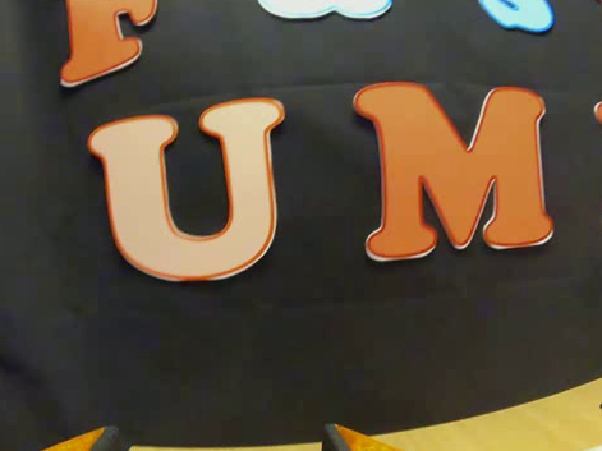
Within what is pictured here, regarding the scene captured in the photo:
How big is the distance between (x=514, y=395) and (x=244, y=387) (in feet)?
2.07

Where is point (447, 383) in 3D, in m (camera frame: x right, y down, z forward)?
(0.326, 0.366, 0.770)

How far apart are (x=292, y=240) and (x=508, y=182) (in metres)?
0.45

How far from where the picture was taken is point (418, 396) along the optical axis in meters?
0.76

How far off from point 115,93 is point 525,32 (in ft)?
2.98

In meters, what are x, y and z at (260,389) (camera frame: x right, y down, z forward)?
(-0.068, 0.354, 0.722)

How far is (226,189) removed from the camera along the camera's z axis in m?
0.71

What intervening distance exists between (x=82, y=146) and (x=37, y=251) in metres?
0.25

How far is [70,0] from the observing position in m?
0.67

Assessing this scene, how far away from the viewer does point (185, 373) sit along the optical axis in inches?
27.75

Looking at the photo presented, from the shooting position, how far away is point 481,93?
72.6 centimetres

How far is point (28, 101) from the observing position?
66.9cm

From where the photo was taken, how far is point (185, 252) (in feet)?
2.30

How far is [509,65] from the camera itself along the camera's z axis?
72.7 cm

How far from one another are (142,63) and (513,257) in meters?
0.86

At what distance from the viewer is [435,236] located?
0.73 m

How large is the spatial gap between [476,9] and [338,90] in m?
0.42

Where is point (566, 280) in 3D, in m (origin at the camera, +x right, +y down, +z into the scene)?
(0.614, 0.122, 0.782)
